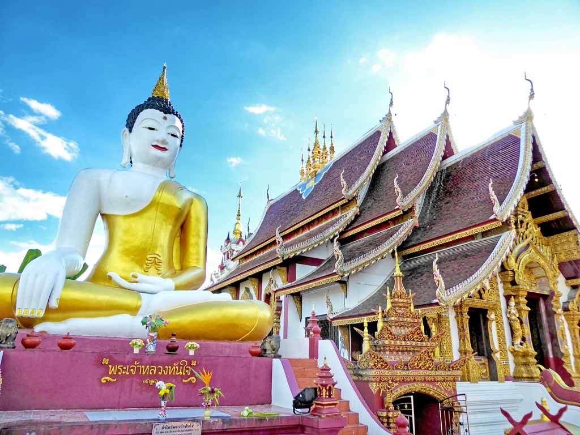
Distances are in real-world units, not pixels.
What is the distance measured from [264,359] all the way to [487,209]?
212 inches

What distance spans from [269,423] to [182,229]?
8.97ft

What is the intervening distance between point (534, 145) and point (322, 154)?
7.58m

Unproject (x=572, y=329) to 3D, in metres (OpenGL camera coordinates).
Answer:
(5.62, -2.24, -8.39)

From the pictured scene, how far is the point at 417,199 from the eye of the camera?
8828mm

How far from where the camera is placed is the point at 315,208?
11797 millimetres

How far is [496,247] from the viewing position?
714cm

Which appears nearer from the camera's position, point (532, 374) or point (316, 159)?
point (532, 374)

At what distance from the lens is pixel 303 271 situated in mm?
10500

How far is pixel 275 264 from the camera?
10.7 meters

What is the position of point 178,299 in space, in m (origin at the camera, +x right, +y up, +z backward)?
(-1.18, -0.87, -4.45)

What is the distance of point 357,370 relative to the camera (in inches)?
209

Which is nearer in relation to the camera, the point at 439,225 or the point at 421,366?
the point at 421,366

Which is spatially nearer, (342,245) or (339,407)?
(339,407)

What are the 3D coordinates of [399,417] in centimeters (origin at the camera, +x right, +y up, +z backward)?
(104, -189, -399)

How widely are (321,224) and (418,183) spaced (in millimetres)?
3056

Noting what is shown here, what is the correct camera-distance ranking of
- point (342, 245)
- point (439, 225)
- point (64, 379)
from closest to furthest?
point (64, 379) → point (439, 225) → point (342, 245)

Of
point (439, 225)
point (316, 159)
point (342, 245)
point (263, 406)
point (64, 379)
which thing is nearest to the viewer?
point (64, 379)

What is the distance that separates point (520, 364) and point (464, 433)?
2.20m

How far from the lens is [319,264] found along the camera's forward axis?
34.7 ft

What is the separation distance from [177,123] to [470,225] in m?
5.47

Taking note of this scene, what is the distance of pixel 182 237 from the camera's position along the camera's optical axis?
5285 millimetres

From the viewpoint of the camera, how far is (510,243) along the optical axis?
23.9ft
